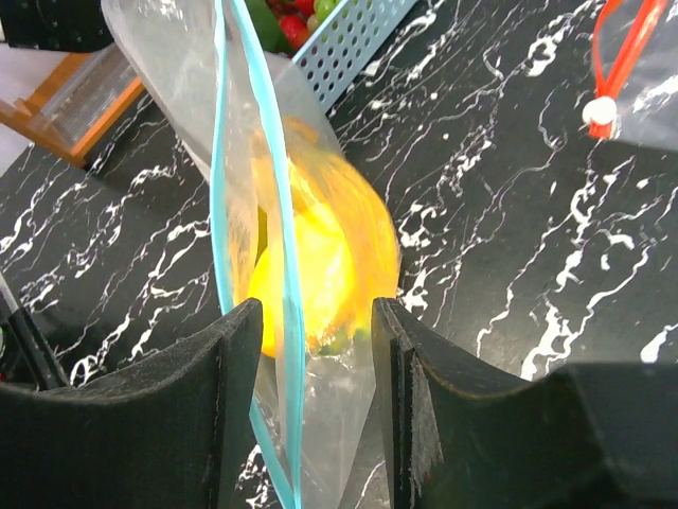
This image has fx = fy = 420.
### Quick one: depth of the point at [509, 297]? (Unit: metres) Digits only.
0.307

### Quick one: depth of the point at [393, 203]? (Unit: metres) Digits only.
0.367

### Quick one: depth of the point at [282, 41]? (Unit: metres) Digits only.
0.415

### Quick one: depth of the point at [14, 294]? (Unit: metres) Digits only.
0.501

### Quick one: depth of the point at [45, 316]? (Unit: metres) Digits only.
0.470

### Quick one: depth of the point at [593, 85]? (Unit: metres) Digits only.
0.342

